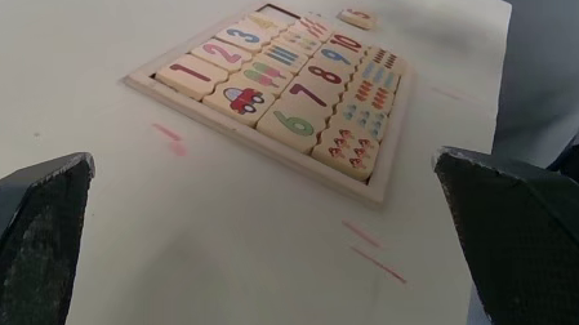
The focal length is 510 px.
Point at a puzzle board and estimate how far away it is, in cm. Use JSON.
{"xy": [293, 85], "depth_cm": 28.8}
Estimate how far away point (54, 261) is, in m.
0.080
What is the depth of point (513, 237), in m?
0.078
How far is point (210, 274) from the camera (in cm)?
16.1
